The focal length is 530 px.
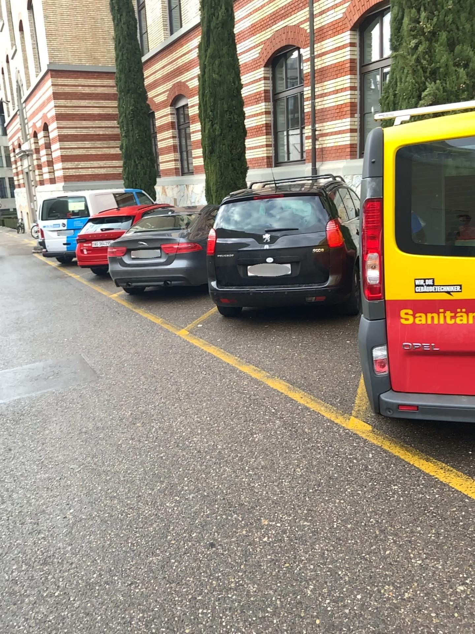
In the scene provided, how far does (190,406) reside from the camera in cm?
403

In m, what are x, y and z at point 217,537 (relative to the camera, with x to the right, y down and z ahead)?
(-0.09, 1.07, 2.49)

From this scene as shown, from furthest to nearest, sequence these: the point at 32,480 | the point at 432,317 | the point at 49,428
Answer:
1. the point at 49,428
2. the point at 32,480
3. the point at 432,317

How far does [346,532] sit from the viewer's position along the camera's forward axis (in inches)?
95.9

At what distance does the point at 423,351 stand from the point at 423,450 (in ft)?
2.02

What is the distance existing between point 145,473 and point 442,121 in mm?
2581

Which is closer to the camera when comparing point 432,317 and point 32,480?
point 432,317

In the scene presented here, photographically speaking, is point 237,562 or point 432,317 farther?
point 432,317

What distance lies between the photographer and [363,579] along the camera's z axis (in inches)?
84.6

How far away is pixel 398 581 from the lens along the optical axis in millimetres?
2121

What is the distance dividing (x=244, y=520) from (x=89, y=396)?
7.06 ft

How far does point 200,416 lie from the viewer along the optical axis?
3.85 meters

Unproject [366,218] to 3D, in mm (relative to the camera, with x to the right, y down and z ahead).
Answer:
(718, -509, 2916)

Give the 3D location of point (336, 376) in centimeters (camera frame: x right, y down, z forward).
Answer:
(83, 55, 437)

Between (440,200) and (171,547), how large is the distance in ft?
7.10

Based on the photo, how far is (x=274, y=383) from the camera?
14.2 ft

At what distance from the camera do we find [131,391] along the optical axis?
4.37m

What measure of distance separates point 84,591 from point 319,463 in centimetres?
143

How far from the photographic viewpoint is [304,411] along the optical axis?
3777mm

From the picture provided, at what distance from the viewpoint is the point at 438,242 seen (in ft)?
9.07

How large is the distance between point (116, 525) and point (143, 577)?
1.39 ft

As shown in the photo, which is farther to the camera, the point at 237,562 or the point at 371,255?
the point at 371,255

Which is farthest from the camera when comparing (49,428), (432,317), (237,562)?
(49,428)
